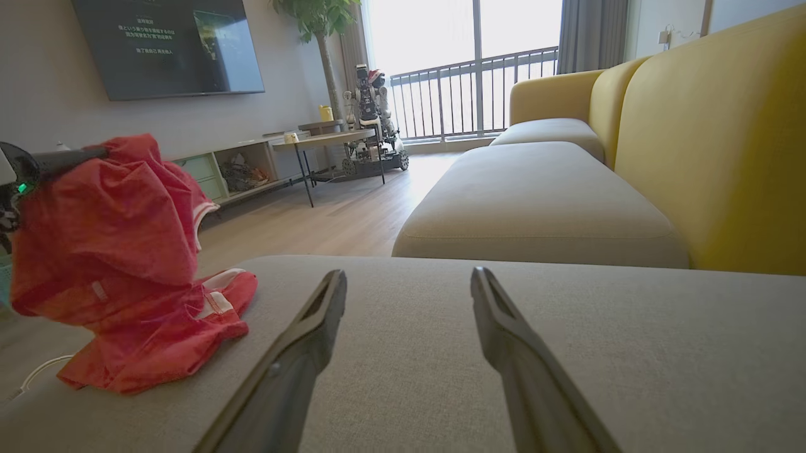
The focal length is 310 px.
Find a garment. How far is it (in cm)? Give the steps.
Location: (120, 251)
Opposite edges: (62, 176), (192, 373)
Apparent size = √((192 − 62)² + (373 − 176)²) = 236 px
Actual size ≈ 22.7 cm
Depth = focal length × actual size ÷ apparent size = 310 × 22.7 ÷ 236 = 29.8 cm
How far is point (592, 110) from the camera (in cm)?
210.7
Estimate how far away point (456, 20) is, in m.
3.442
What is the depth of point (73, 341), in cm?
108.1
